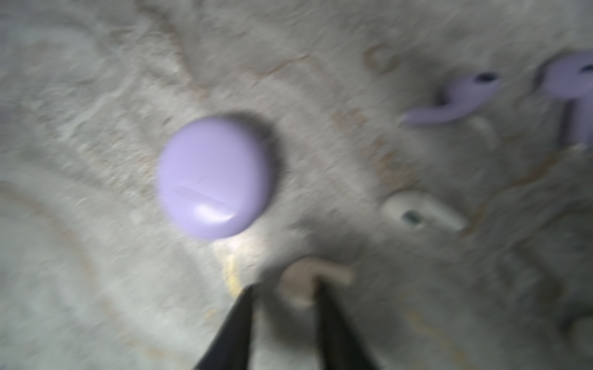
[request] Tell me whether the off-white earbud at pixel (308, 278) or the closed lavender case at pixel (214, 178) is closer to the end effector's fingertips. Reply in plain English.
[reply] Of the off-white earbud at pixel (308, 278) and the closed lavender case at pixel (214, 178), the one the claw is nearest to is the off-white earbud.
